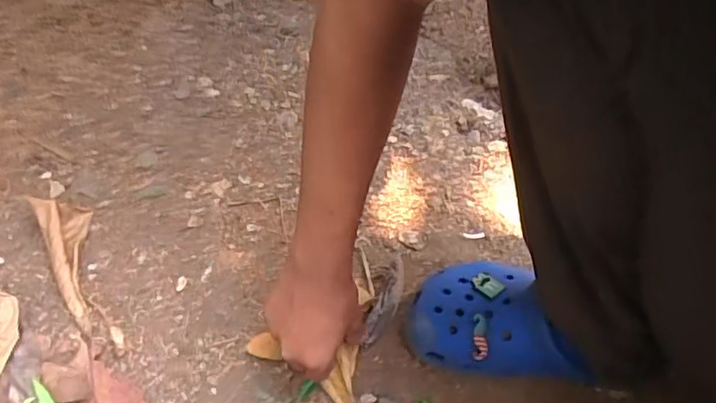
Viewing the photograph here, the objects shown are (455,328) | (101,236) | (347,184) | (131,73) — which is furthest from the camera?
(131,73)

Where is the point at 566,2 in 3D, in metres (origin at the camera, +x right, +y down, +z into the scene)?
(0.091, -0.087, 0.257)

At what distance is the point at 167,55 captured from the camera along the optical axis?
0.86 m

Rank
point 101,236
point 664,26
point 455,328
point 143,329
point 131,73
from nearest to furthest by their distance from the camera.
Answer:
point 664,26, point 455,328, point 143,329, point 101,236, point 131,73

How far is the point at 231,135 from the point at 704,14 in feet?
1.88

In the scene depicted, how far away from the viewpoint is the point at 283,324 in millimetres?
461

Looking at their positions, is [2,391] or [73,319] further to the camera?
[73,319]

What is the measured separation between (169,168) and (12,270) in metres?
0.20

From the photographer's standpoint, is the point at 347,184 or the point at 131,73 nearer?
the point at 347,184

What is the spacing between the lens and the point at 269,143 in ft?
2.38

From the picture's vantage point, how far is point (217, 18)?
36.20 inches

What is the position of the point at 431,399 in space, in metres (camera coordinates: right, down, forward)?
(0.067, 0.179, 0.533)

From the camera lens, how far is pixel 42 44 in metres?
0.86

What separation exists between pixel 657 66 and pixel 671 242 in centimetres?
13.1

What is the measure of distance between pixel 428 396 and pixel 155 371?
10.18 inches

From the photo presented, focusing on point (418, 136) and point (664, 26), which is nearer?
point (664, 26)

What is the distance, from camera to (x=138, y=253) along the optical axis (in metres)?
0.64

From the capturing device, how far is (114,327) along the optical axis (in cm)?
58.7

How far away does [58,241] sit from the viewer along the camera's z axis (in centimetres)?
64.0

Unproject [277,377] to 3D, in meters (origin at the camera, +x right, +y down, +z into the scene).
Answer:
(-0.075, 0.164, 0.548)

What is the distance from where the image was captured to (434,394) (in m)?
0.54

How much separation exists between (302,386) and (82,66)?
58.9 cm

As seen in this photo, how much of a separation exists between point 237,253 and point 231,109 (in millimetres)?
226
